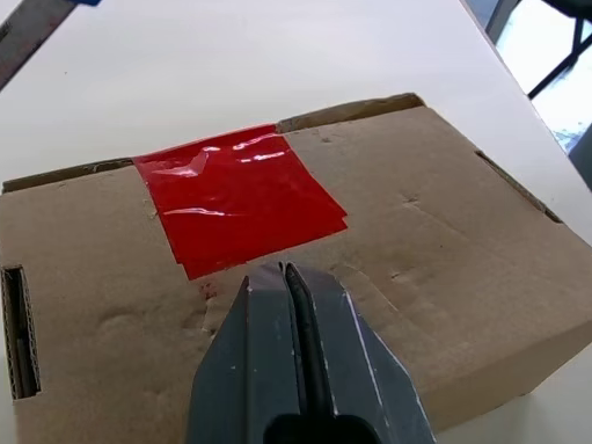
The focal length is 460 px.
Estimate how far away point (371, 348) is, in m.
0.068
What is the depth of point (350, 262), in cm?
11.6
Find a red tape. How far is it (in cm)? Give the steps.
Pixel: (236, 198)
Edge pixels: (162, 219), (307, 172)
Apparent span = √((307 - 162)² + (219 - 172)²) = 152 px
Real span ≈ 4.6 cm
Distance from the camera = focal length × real span / apparent span = 460 × 4.6 / 152 = 13.9 cm
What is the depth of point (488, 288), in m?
0.110
